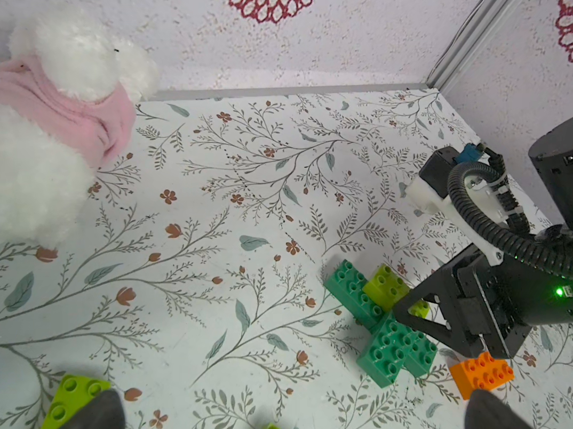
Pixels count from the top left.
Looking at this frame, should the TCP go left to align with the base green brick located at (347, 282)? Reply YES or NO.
NO
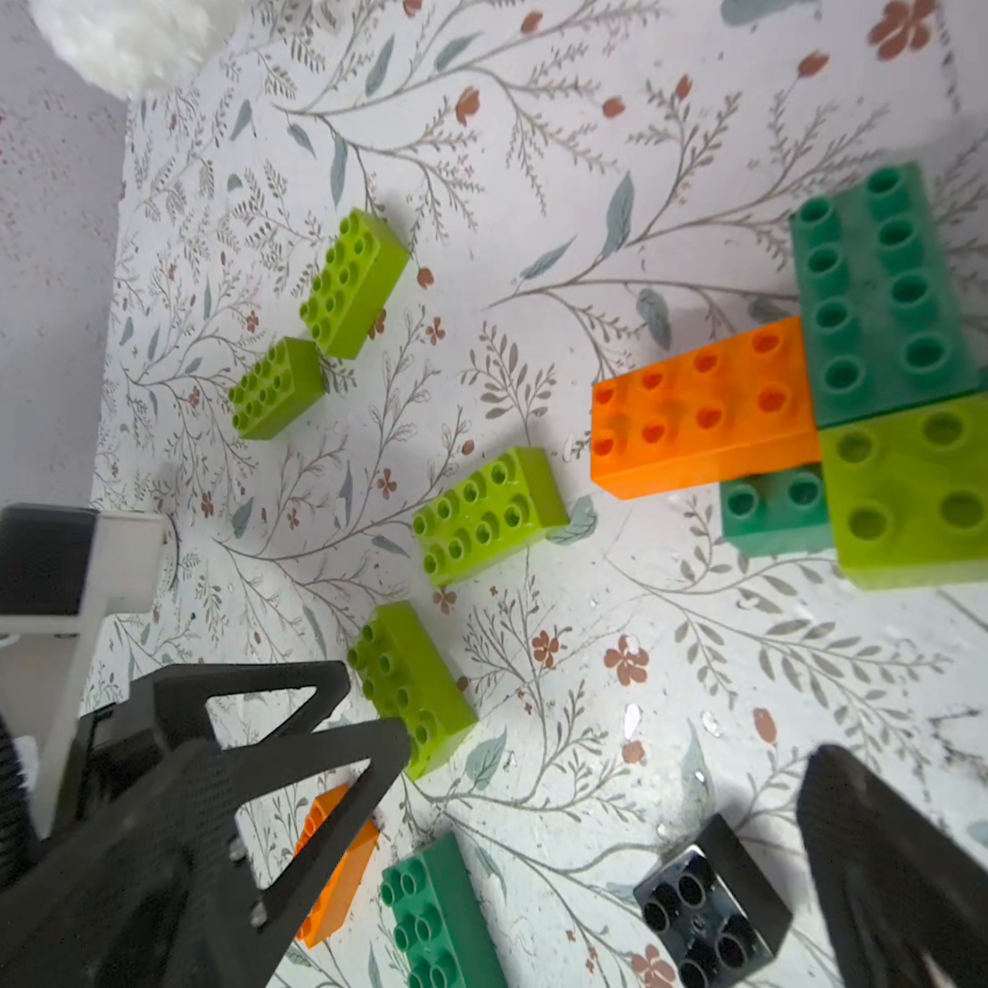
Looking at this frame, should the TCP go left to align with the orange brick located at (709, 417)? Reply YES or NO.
NO
